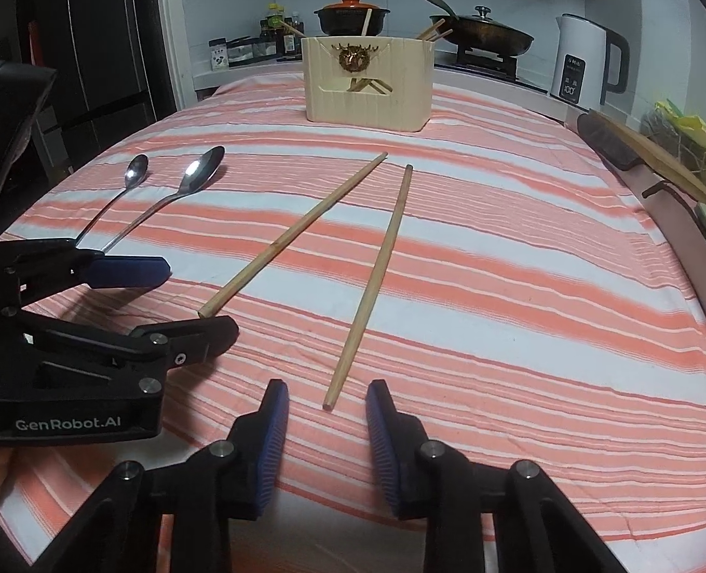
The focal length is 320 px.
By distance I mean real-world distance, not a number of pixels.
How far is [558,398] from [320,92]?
41.5 centimetres

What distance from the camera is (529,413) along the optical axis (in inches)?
4.65

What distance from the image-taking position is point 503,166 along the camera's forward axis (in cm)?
30.3

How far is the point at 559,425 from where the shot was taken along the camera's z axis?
0.112 m

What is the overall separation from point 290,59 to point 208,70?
0.934 ft

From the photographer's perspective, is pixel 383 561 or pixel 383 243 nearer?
pixel 383 561

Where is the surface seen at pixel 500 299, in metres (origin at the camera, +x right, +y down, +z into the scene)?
(0.084, 0.007, 0.167)

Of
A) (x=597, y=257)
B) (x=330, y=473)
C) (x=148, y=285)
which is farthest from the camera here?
(x=597, y=257)

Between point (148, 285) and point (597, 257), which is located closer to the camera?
point (148, 285)

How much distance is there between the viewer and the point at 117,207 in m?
0.251

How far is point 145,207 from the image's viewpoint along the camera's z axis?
244 millimetres

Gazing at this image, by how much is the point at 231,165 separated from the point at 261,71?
2.025 feet

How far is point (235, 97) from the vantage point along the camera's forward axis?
0.588 meters

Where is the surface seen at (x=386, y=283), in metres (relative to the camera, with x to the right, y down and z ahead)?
(0.018, -0.001, 0.172)

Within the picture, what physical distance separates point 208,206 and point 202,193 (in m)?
0.030

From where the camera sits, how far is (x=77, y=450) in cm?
8.9

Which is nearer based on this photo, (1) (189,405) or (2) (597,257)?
(1) (189,405)

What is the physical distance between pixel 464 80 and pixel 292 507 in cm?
78.8

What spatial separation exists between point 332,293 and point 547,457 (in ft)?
0.435

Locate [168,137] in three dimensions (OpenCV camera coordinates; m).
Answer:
(-0.282, -0.241, 0.400)

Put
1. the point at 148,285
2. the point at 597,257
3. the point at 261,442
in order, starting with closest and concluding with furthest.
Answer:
the point at 261,442 < the point at 148,285 < the point at 597,257

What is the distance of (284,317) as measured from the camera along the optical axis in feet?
0.509

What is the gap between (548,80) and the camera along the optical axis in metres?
0.881
